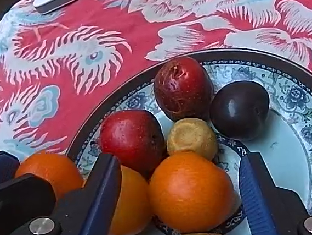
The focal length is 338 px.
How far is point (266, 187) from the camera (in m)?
0.10
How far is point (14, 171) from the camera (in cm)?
14.7
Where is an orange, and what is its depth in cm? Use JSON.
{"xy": [192, 192], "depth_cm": 11.9}
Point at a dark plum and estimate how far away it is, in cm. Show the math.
Position in the image: (238, 111)
Edges: (209, 110), (269, 110)
Apparent span = 269 - 209 = 60 px
Real span ≈ 2.8 cm
Distance from the camera = focal length × real span / apparent span = 338 × 2.8 / 60 = 15.8 cm
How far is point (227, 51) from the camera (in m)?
0.19
